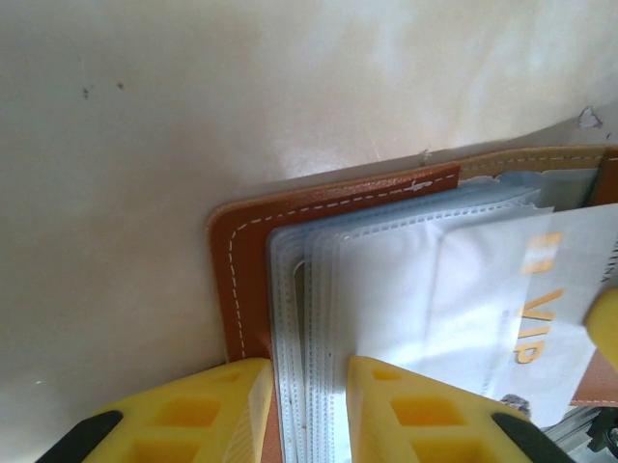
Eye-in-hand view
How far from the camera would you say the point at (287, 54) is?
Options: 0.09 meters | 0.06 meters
0.06 meters
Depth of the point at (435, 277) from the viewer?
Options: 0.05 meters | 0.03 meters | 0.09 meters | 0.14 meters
0.09 meters
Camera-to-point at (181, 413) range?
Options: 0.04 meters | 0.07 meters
0.07 meters
